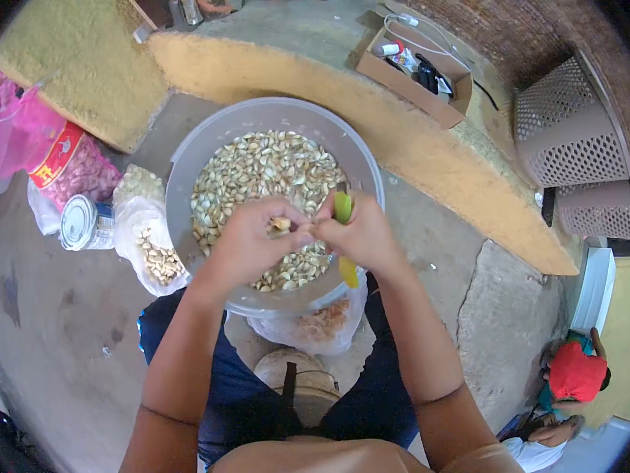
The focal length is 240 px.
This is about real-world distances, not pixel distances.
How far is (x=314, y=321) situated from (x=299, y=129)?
57.6cm

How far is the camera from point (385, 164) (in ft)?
2.725

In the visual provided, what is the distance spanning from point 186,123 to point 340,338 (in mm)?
920

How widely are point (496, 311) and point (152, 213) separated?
4.954 feet

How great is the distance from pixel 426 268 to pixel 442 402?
2.353 ft

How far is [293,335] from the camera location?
0.640m

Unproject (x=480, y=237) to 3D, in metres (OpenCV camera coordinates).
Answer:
(0.764, -0.002, 0.936)

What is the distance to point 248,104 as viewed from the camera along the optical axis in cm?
59.3

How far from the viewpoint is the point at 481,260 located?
0.937 metres

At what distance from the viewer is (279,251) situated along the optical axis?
0.228 m

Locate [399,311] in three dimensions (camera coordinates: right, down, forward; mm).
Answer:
(94, 83, 250)

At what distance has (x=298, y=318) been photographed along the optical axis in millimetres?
642

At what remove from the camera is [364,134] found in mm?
681

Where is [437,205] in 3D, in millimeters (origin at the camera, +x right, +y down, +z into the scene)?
(498, -127, 892)

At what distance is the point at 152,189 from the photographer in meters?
0.689

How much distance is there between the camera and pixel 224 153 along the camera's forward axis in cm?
70.0

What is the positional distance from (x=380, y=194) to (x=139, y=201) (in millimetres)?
698
